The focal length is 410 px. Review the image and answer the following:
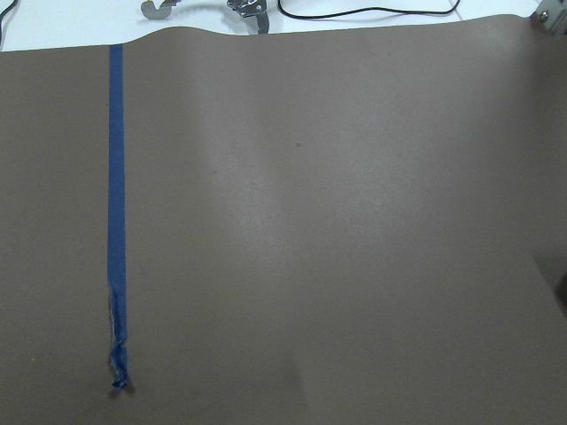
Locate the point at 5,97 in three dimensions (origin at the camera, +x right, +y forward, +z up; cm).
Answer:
(-19.6, 28.9, 8.3)

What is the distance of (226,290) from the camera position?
23.2 centimetres

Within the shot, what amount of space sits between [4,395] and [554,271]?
31.2 centimetres

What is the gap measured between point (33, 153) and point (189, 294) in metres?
0.144

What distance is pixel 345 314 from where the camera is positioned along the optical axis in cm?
23.1

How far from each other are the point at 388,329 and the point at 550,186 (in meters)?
0.163

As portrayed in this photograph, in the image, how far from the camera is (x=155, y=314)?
8.78 inches

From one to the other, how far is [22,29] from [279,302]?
1.526ft

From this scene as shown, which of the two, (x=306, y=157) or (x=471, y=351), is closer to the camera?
(x=471, y=351)

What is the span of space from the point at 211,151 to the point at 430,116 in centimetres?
16.5

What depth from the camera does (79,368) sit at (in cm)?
20.7

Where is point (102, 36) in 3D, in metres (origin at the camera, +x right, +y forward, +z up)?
(-0.210, 0.476, 0.207)

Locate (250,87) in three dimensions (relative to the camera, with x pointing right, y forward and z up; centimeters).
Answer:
(-2.5, 31.1, 9.6)

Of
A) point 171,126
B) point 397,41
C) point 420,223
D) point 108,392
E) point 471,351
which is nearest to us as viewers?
point 108,392

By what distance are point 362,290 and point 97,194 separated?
0.172 meters

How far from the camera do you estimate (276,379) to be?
0.211 m

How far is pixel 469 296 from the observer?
0.793 ft

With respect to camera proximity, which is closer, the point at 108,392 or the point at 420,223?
the point at 108,392

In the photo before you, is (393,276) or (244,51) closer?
(393,276)

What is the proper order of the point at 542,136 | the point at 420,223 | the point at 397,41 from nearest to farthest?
the point at 420,223 → the point at 542,136 → the point at 397,41

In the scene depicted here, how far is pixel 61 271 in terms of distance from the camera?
0.231 m

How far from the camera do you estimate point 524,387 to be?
21.8cm

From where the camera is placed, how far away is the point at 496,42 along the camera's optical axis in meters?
0.358
